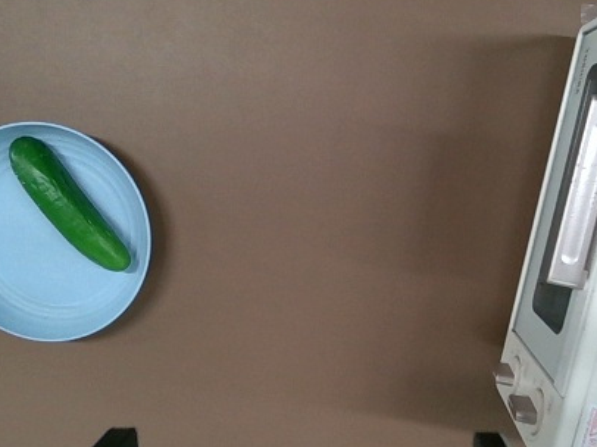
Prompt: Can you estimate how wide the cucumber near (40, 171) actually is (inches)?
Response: approx. 1.7 in

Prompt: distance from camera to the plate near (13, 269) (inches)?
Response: approx. 23.6 in

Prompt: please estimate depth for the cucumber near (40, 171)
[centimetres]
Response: approx. 55.1 cm

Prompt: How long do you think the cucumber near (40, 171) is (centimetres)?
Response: approx. 16.1 cm

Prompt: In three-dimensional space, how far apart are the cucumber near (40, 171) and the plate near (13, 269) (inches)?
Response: approx. 4.9 in

